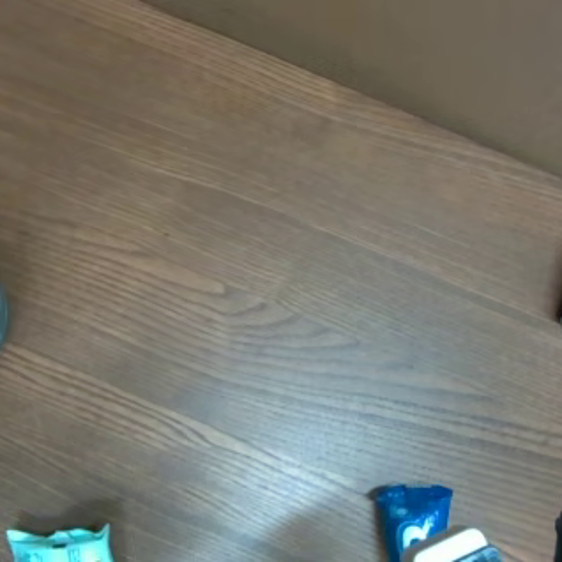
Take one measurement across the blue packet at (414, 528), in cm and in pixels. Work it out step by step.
Actual size ≈ 5.5 cm
Endpoints: (382, 536), (447, 522)
Size in pixels = sqrt((447 - 382)^2 + (536 - 522)^2) = 66 px
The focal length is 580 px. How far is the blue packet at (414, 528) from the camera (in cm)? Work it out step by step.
Depth = focal length * actual size / size in pixels = 580 * 5.5 / 66 = 48.3 cm
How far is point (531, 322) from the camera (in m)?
0.552
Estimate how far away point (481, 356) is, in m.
0.535
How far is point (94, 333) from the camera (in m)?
0.494
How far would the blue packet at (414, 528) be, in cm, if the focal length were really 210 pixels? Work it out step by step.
Depth = focal length * actual size / size in pixels = 210 * 5.5 / 66 = 17.5 cm
